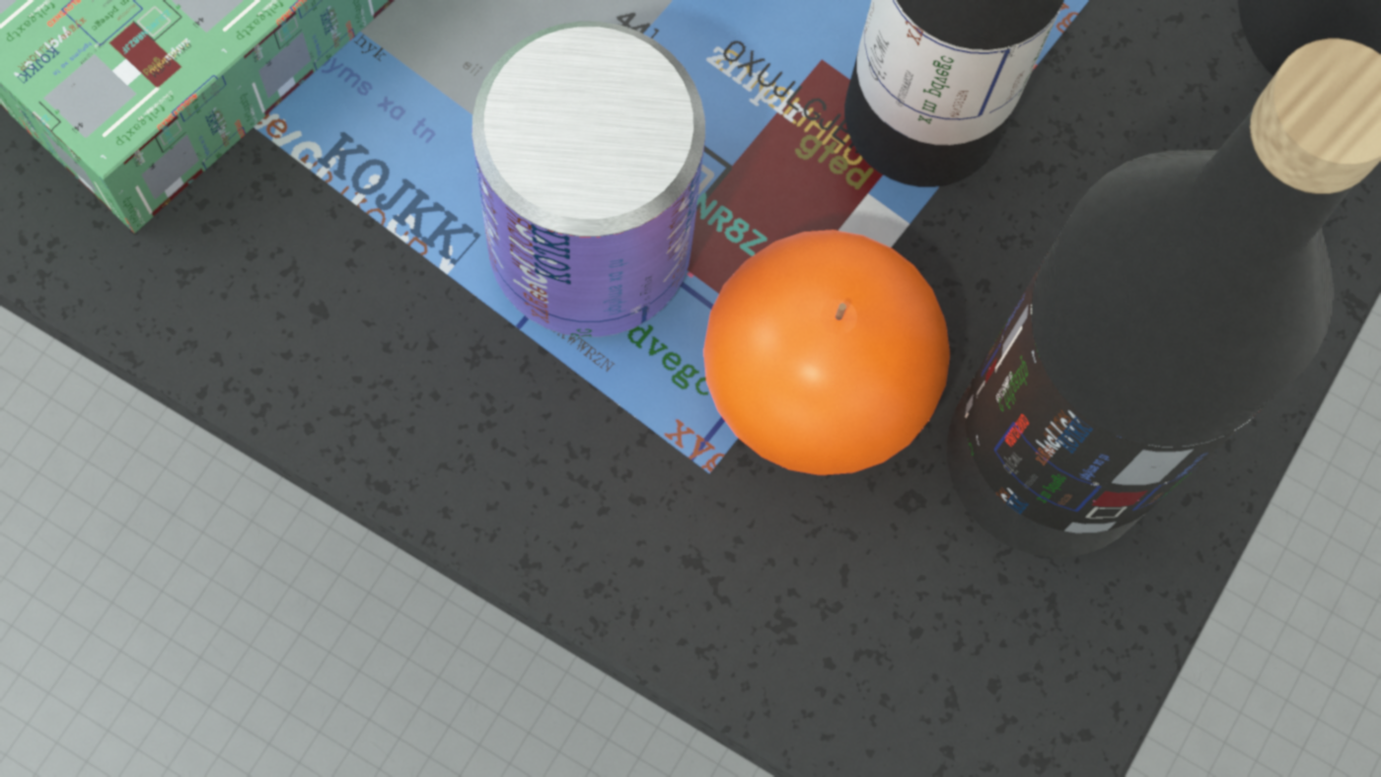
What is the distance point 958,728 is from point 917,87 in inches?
8.65

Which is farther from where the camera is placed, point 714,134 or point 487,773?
point 487,773

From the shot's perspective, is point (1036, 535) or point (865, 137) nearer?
point (1036, 535)

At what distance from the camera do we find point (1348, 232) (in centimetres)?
77.3

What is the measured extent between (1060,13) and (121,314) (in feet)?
1.21

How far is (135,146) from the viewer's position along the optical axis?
70.6 cm

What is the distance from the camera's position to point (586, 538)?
72.7 cm

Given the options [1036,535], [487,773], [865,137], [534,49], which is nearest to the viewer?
[534,49]

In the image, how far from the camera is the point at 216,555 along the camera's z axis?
5.199 feet

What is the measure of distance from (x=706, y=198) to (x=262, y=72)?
0.546 feet

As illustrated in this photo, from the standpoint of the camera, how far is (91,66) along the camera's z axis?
28.08 inches

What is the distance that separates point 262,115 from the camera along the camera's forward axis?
764 mm

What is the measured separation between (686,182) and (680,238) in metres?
0.04

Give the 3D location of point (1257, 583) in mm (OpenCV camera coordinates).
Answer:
(442, 152, 1615)

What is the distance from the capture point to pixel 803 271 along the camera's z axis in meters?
0.68

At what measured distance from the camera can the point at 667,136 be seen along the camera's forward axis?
652 millimetres

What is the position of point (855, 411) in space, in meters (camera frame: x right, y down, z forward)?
(0.054, 0.008, 0.674)

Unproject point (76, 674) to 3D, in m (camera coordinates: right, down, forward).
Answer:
(-0.461, 0.215, 1.554)

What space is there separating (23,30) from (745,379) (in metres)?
0.28

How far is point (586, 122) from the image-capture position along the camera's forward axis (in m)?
0.65

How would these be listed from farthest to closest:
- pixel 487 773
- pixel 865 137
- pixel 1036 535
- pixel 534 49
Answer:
pixel 487 773
pixel 865 137
pixel 1036 535
pixel 534 49

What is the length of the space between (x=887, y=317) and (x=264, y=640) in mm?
996
